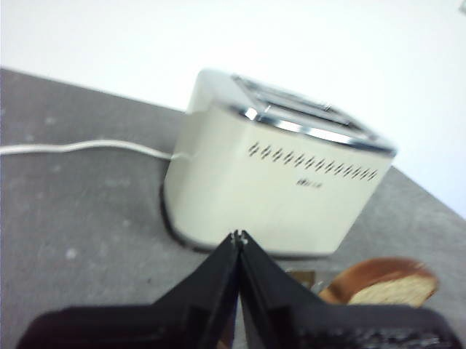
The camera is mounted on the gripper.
(1) The toaster — how far ahead of the fingertips along the approach axis?
Solution: 211mm
(2) Relative to the gripper, how far over to the left or right is the toaster?
Solution: 32mm to the right
